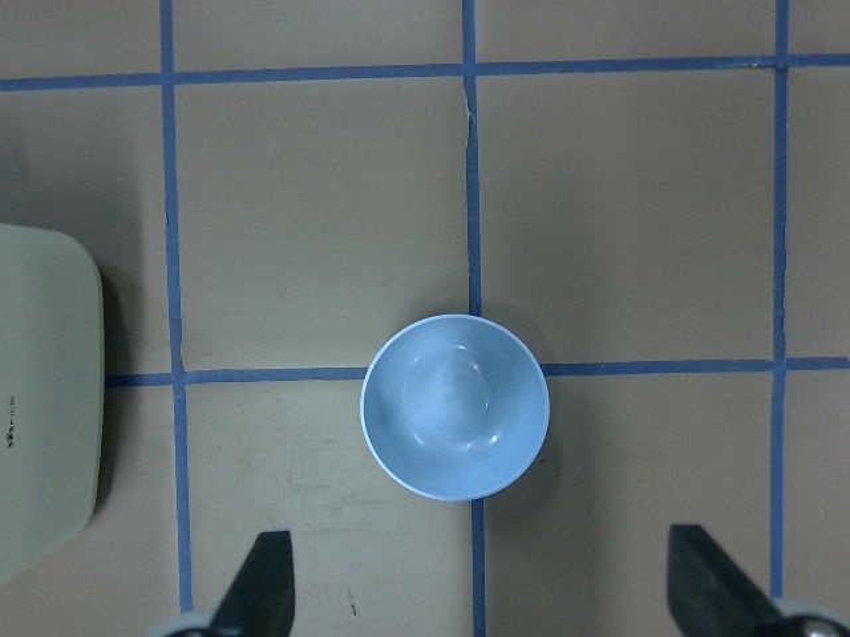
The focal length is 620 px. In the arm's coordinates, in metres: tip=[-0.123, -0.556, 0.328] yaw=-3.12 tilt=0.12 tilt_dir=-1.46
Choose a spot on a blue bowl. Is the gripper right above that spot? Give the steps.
Blue bowl: at (456, 394)
Going straight down, the gripper lands at: (453, 395)
Offset right in the picture ≈ 0.003 m
Offset up in the picture ≈ 0.001 m
Picture right, in the arm's axes = (cos(yaw), sin(yaw)) = (cos(-3.12), sin(-3.12)) = (-1.000, -0.022)
Picture up, in the arm's axes = (-sin(yaw), cos(yaw)) = (0.022, -1.000)
Move = offset right × picture right + offset up × picture up = 0.003 × (-1.000, -0.022) + 0.001 × (0.022, -1.000) = (-0.003, -0.001) m
New position = tip + move = (-0.123, -0.556) + (-0.003, -0.001) = (-0.126, -0.557) m
Length of the move = √((-0.003)² + (-0.001)²) = 0.003 m
Lined up (within 0.02 m)? 0.003 < 0.02, so yes
